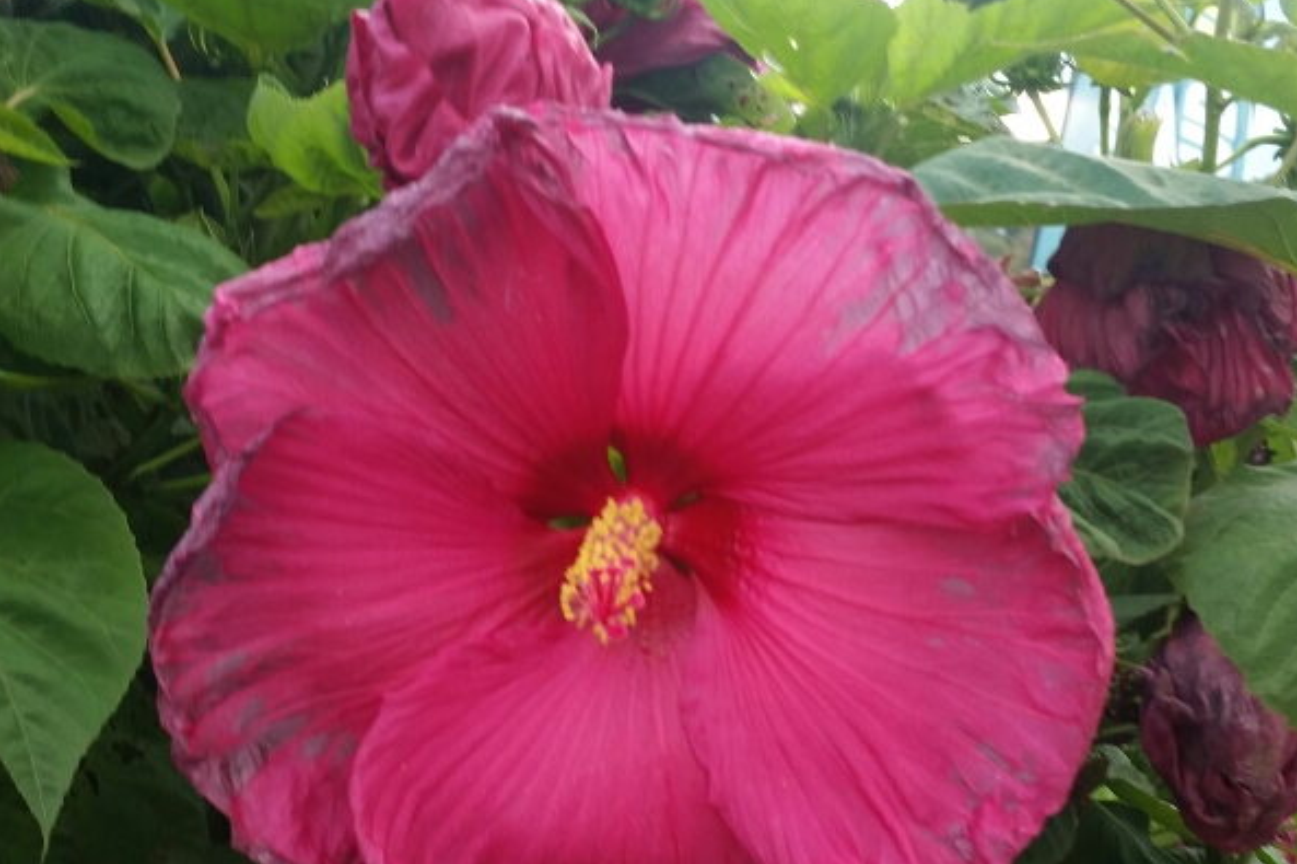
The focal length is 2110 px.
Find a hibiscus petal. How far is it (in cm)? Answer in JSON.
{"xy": [814, 331], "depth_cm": 43.0}
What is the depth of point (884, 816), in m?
0.44
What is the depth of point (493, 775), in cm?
45.3
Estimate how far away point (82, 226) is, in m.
0.49
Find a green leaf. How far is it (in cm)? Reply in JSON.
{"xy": [1118, 197], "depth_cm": 51.7}
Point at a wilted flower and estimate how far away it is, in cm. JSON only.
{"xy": [633, 563], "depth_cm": 47.3}
